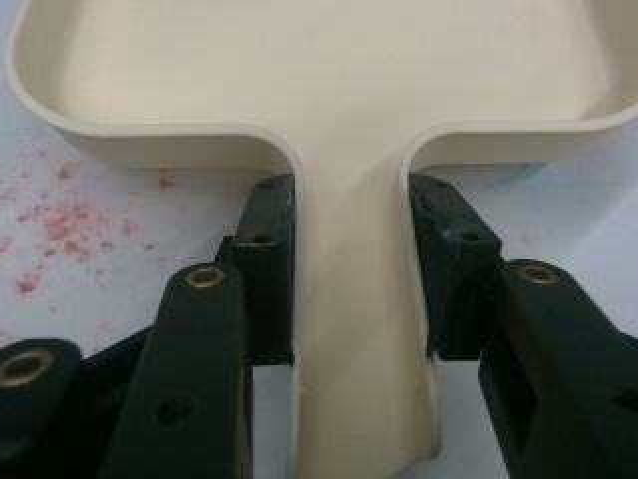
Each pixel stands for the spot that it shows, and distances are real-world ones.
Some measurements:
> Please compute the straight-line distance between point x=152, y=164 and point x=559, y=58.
Around 0.131 m.
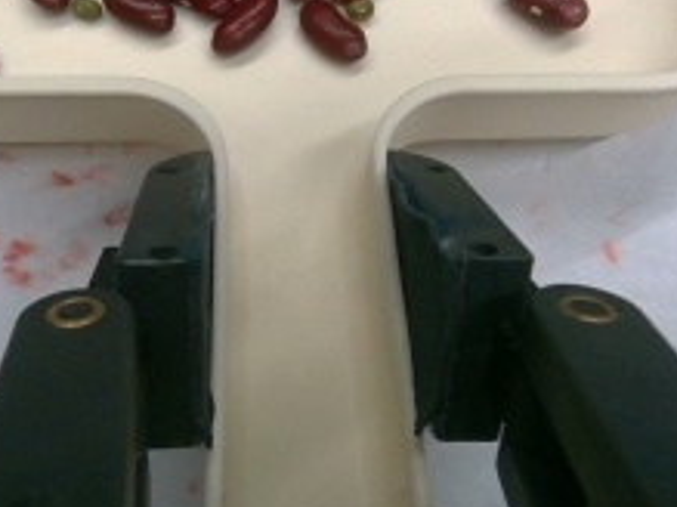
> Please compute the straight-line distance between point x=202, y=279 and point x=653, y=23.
Around 0.105 m.
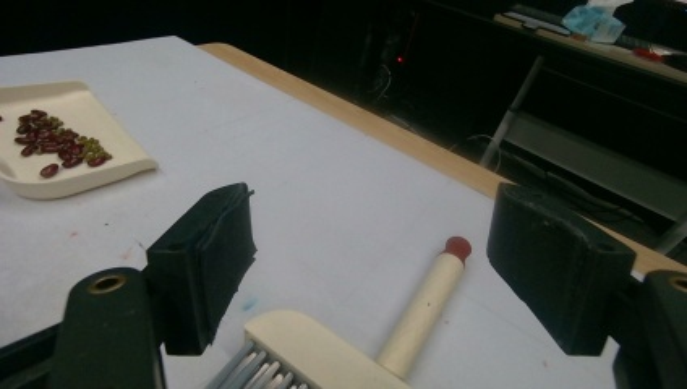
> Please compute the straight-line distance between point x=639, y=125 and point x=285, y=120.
Around 1.406 m.
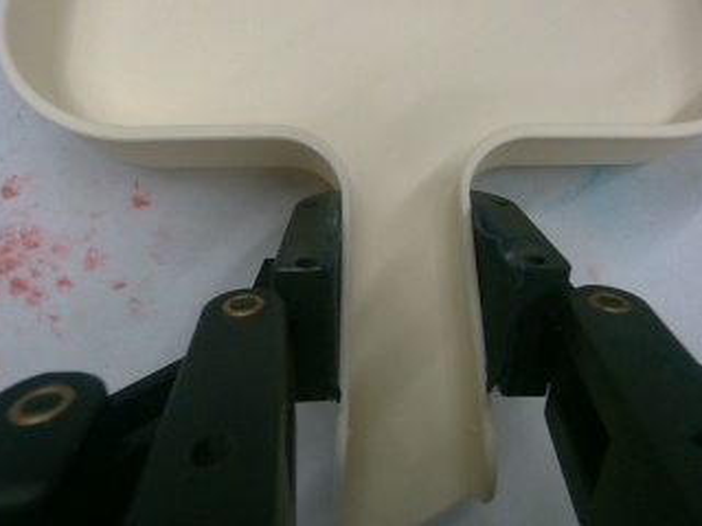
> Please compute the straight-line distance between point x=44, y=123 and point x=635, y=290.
Around 0.154 m.
